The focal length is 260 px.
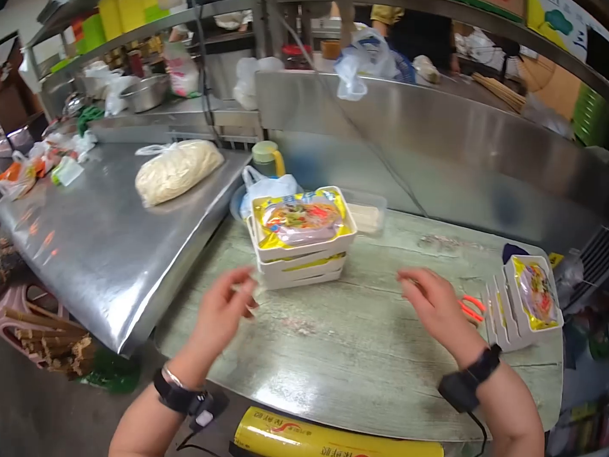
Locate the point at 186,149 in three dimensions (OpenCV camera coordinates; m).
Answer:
(-0.290, -0.196, 0.586)

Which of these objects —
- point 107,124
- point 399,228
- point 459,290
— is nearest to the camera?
point 459,290

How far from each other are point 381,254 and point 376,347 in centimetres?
22.4

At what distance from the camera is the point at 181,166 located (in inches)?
22.21

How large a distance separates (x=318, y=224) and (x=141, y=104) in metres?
0.74

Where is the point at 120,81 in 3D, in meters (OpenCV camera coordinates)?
(-0.634, -0.521, 0.650)

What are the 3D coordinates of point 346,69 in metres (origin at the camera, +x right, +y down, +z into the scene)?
(0.086, -0.298, 0.428)

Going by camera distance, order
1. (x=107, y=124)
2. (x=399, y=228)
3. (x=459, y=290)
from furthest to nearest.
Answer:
(x=107, y=124) > (x=399, y=228) > (x=459, y=290)

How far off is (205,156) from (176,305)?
368 millimetres

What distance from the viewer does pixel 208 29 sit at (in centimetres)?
100.8

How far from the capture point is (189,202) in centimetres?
59.6

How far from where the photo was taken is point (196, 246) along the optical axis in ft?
1.74

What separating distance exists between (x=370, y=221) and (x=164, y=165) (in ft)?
1.74

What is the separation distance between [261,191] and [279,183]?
0.141 ft

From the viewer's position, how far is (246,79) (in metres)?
0.51

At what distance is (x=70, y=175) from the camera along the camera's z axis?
2.254 ft

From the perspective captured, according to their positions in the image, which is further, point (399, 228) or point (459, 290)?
point (399, 228)

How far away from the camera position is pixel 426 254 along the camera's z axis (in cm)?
59.7

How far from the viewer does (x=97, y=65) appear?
962 millimetres

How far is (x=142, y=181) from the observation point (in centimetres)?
56.1

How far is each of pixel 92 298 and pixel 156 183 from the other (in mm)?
306
